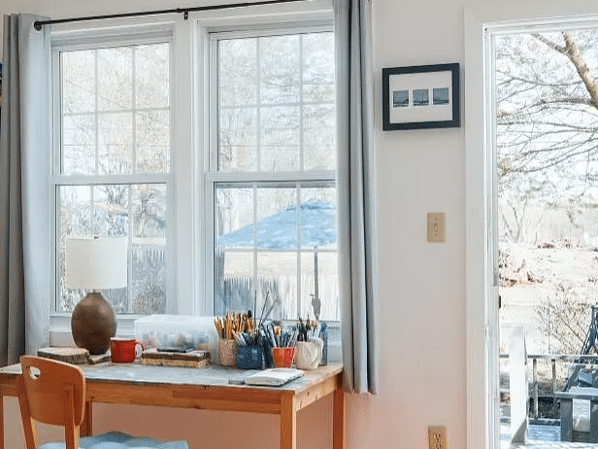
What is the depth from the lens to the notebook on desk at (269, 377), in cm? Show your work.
Edges: (245, 376), (302, 376)
Physical span across the view ≈ 19.7 cm
Span in the image = 302 - 245 = 57 px
Focal length ≈ 950 px
Distance from the camera = focal length * physical span / span in the image = 950 * 19.7 / 57 = 328.3 cm
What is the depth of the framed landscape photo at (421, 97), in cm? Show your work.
Edges: (382, 96), (460, 96)
Physical span across the view ≈ 30.2 cm
Span in the image = 460 - 382 = 78 px
Distance from the camera = focal length * physical span / span in the image = 950 * 30.2 / 78 = 367.8 cm
